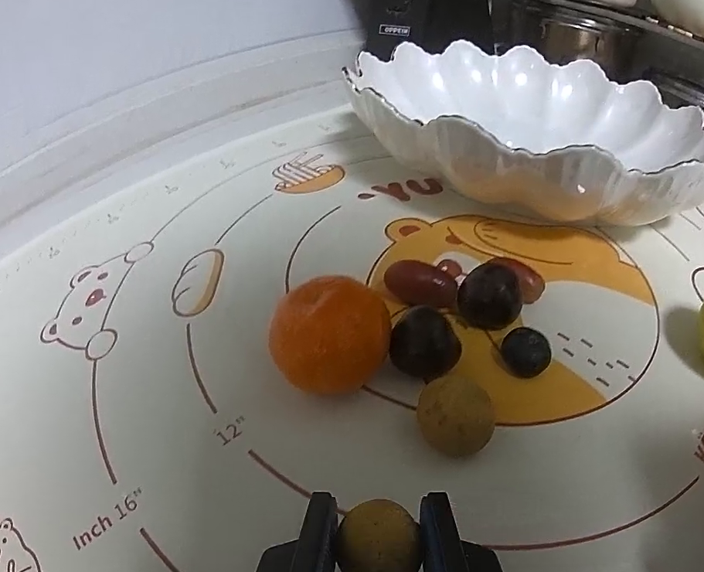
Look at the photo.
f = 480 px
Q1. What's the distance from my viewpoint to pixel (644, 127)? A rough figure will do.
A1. 14 inches

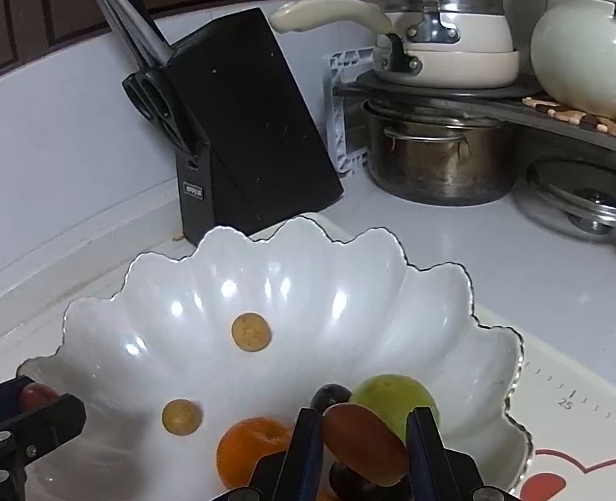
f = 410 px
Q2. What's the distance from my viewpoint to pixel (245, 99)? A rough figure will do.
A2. 14 inches

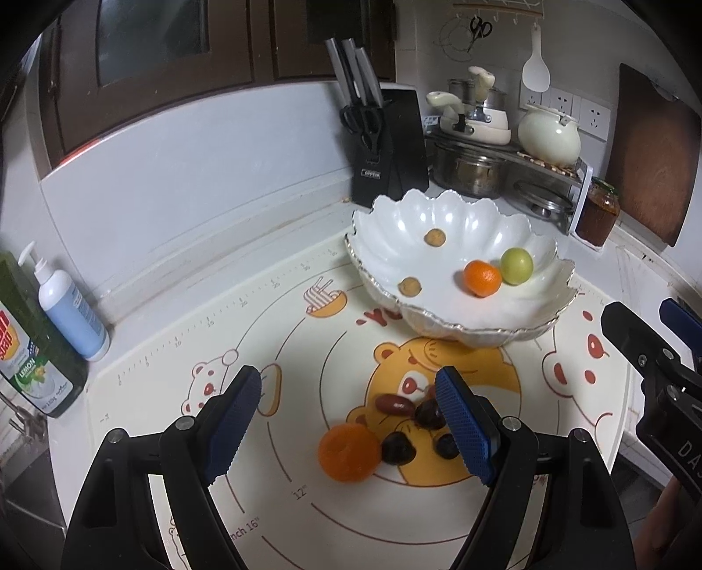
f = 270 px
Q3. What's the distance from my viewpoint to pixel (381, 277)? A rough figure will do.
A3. 12 inches

